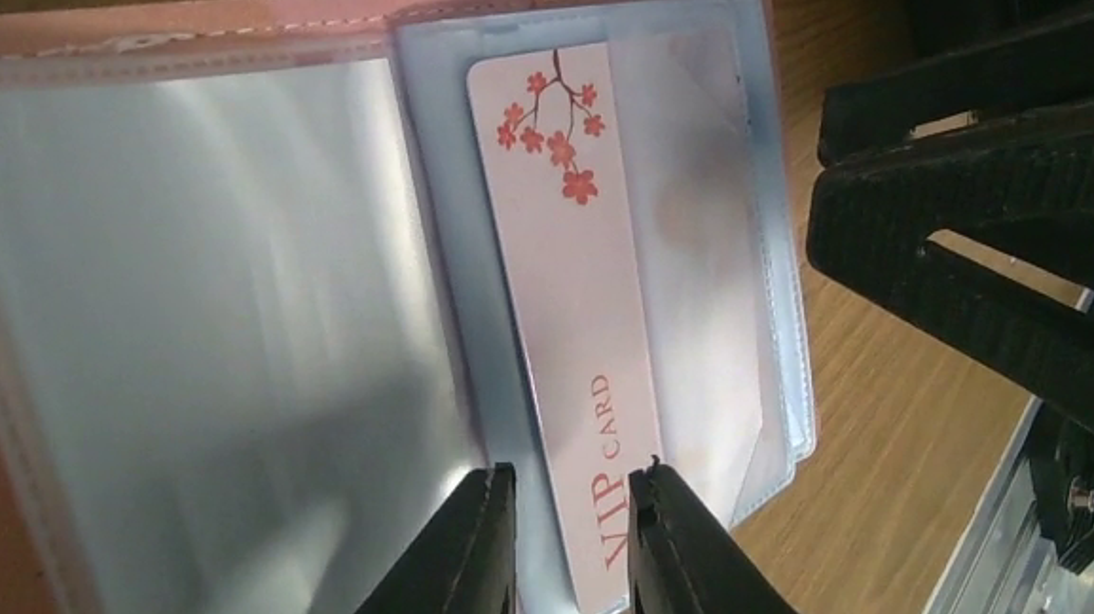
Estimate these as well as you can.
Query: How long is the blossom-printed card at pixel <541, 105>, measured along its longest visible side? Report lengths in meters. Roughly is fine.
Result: ~0.09 meters
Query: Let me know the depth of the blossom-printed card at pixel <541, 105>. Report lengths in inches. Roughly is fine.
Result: ~4 inches
